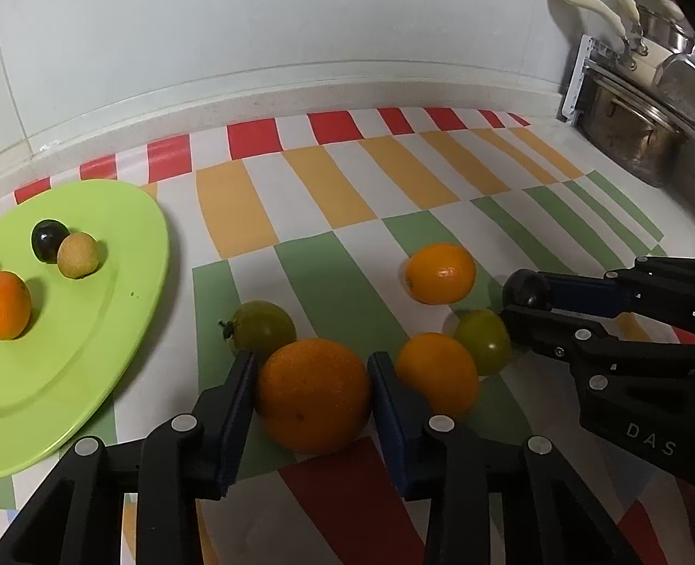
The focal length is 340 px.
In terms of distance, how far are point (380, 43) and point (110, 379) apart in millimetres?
349

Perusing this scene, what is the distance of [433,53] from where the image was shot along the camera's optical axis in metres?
0.305

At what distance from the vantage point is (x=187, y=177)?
231 mm

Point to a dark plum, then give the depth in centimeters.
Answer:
(47, 240), 14.3 centimeters

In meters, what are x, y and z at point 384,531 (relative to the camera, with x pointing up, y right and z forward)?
(-0.090, 0.016, 0.098)

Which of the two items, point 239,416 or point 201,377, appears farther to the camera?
point 201,377

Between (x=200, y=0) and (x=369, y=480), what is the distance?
0.325 meters

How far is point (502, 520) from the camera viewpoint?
0.324 feet

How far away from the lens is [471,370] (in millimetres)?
120

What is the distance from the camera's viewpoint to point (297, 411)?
93 mm

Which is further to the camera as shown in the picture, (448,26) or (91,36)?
(448,26)

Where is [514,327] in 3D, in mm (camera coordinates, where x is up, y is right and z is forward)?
(-21, 77, 141)

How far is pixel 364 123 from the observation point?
0.972ft

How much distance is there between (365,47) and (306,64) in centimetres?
6.3

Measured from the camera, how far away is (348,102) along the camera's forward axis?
0.293 m

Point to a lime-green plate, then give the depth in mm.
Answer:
(41, 374), 110 mm

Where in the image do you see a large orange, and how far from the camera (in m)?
(315, 394), 0.095 m

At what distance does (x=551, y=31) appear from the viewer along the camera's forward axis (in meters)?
0.331

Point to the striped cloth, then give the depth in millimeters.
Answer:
(343, 186), 232 millimeters

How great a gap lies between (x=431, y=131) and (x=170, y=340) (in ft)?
0.987

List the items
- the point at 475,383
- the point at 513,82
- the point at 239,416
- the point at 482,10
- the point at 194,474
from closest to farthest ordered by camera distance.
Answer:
1. the point at 194,474
2. the point at 239,416
3. the point at 475,383
4. the point at 482,10
5. the point at 513,82
